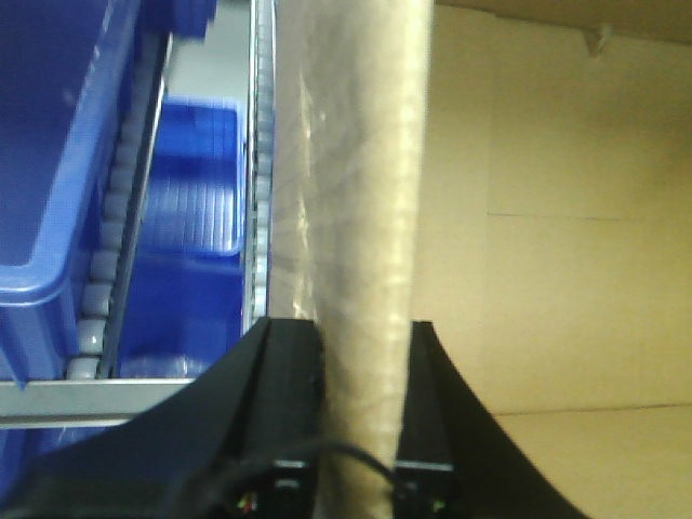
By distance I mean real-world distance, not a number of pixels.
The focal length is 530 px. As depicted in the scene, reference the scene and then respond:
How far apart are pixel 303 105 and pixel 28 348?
0.313 metres

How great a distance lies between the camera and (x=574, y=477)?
0.911ft

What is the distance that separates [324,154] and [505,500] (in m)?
0.072

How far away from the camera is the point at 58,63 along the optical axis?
566mm

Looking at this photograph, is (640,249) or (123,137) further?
(123,137)

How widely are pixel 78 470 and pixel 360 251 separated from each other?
0.047 m

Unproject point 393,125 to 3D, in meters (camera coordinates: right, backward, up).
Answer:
(0.008, -0.074, 0.015)

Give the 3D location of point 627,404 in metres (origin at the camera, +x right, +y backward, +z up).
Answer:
(0.195, -0.358, -0.112)

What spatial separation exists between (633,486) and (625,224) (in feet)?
0.549

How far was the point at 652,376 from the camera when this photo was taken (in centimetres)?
36.3

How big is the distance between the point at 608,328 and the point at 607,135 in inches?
4.99

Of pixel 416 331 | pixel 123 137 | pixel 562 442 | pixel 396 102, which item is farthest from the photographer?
pixel 123 137

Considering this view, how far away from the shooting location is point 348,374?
0.087 meters

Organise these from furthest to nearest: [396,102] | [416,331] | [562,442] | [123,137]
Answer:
[123,137] → [562,442] → [416,331] → [396,102]

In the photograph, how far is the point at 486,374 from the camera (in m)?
0.334

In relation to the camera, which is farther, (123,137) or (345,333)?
(123,137)

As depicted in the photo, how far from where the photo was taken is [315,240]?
119 millimetres

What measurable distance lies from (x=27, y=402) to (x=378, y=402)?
43.2 cm

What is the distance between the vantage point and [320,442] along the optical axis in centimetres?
8.1

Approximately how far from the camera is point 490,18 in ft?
1.082

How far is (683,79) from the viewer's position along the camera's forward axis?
1.163ft

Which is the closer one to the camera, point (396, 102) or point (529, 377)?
point (396, 102)

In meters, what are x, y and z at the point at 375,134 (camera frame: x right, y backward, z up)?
(0.006, -0.078, 0.015)
